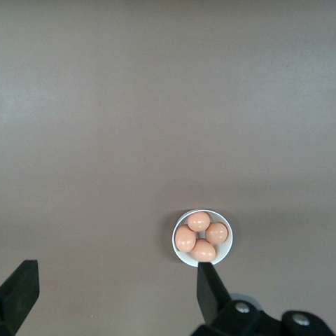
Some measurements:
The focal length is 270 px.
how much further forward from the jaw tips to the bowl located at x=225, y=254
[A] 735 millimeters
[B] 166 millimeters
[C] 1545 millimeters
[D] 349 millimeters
[D]

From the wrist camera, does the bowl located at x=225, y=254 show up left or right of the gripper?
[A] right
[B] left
[A]

